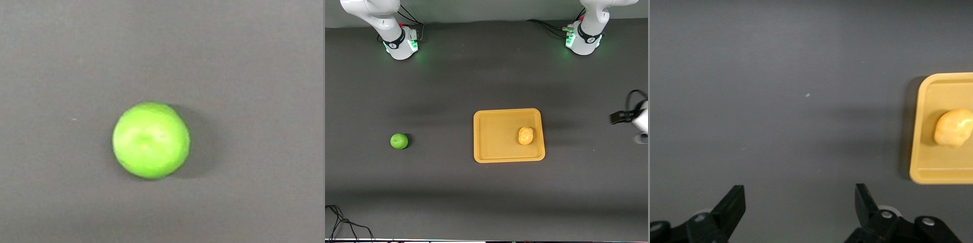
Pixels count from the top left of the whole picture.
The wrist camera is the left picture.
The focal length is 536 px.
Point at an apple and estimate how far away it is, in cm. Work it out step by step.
Pixel: (150, 141)
Edge pixels: (112, 140), (190, 140)
Apparent size = 190 - 112 = 78 px
Actual size ≈ 7.9 cm
Distance = focal length × actual size / apparent size = 536 × 7.9 / 78 = 54.3 cm
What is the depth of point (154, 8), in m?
0.57
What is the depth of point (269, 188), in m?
0.59
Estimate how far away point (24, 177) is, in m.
0.61
